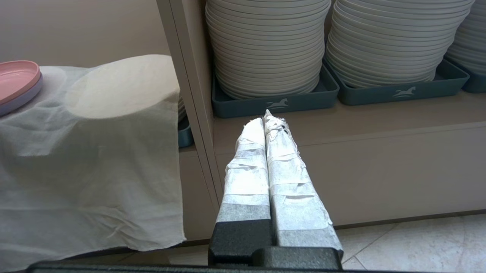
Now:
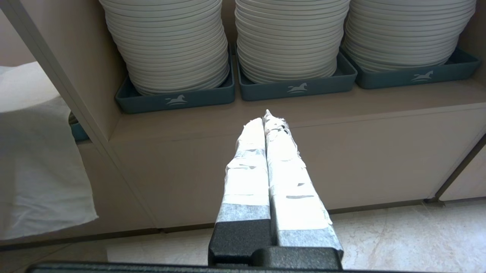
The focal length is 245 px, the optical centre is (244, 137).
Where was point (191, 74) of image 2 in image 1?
[295, 78]
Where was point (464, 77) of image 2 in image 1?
out of view
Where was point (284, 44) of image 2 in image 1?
[398, 46]
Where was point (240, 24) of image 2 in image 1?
[345, 26]
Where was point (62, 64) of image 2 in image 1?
[194, 66]
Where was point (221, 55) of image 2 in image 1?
[319, 58]
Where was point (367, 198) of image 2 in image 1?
[447, 206]
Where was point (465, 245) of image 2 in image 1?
out of view
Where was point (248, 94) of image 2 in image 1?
[350, 99]
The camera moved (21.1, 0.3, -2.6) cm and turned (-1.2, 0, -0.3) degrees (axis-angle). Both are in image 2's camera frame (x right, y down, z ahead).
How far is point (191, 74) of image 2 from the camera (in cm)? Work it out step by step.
Same point in image 1: (295, 78)
Lens distortion: small
Without the rotation = (295, 78) rotated by (1.2, 0, 0.3) degrees = (296, 73)
Disparity in x = 296 − 191 = 105 px
Pixels from centre = 296 − 244 = 52 px
Depth = (focal length × move right − pixels from centre × move ahead) / disparity = (245 × 21.1 − 52 × (-2.6)) / 105 = (5169.5 − (-135.2)) / 105 = 5304.7 / 105 = 50.5 cm
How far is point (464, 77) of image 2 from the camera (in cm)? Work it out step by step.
Same point in image 1: out of view, so can't triangulate
Depth ≈ 53.3 cm
